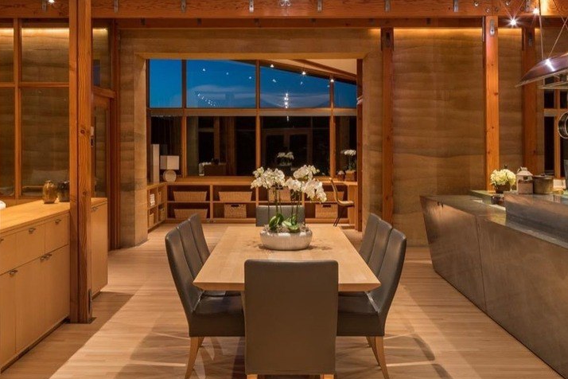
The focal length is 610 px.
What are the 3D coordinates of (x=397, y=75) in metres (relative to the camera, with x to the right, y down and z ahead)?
(1.58, -1.59, 8.43)

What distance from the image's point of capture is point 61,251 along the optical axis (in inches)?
187

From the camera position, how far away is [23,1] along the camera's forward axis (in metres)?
7.10

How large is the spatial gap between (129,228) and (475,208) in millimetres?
4787

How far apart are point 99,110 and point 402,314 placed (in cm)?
477

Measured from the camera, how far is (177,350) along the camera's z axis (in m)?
4.24

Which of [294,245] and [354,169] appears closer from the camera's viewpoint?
[294,245]

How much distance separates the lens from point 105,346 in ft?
14.2

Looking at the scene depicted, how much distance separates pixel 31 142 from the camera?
7527 mm

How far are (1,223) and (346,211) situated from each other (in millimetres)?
7784

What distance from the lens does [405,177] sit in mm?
8499

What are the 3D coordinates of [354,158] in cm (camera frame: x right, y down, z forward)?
(132, -58, 1146)

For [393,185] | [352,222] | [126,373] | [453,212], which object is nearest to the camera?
[126,373]

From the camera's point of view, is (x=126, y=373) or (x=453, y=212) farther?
(x=453, y=212)

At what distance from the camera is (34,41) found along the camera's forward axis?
751 centimetres

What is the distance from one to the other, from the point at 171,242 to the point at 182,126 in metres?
8.35

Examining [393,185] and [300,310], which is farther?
[393,185]

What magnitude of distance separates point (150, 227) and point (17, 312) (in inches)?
244

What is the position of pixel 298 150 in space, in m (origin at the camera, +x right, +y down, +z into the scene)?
(0.28, -0.74, 11.63)

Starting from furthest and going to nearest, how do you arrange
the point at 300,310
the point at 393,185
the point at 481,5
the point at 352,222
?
the point at 352,222 > the point at 393,185 > the point at 481,5 > the point at 300,310

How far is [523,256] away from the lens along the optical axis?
4.17 meters

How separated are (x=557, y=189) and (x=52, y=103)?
20.1 ft

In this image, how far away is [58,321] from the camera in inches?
185
